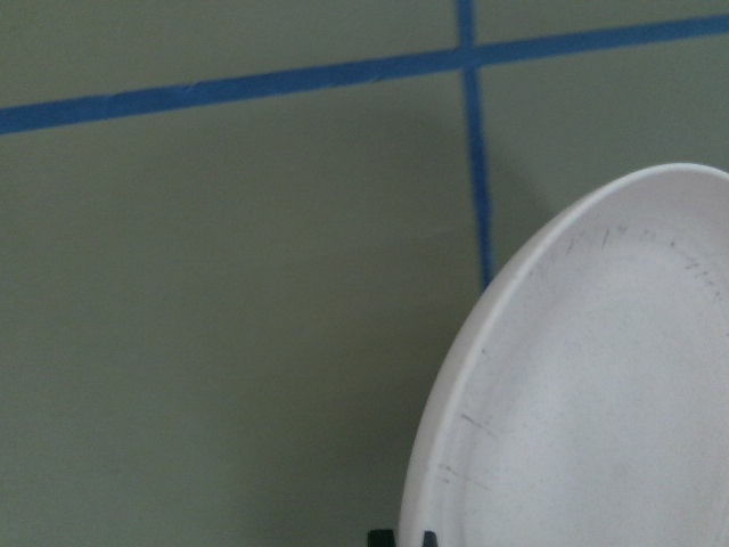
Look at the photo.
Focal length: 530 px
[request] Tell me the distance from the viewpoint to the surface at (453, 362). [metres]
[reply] 0.147
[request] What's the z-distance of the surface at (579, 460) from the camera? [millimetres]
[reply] 211
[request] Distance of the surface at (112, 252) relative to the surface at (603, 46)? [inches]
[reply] 10.7
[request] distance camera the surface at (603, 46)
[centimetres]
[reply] 28.8
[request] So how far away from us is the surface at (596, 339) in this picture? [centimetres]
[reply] 21.4
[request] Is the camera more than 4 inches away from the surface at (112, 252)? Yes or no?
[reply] Yes.
